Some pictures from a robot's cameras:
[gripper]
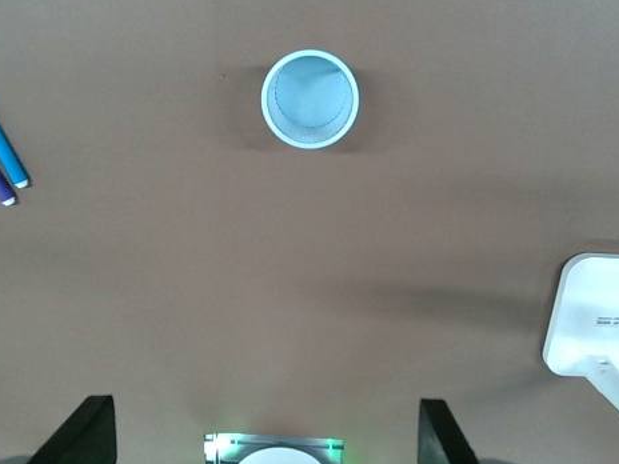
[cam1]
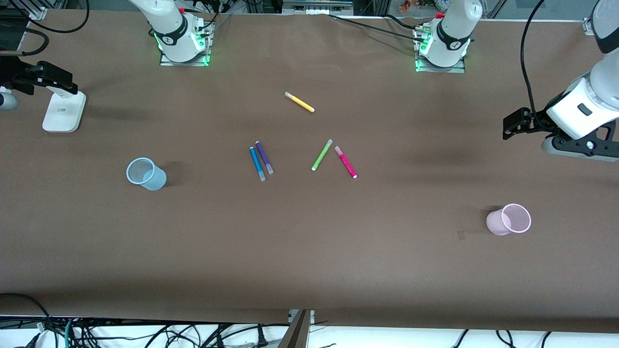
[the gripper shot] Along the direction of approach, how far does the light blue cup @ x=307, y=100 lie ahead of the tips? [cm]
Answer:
42.3
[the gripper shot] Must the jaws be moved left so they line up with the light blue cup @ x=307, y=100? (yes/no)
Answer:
No.
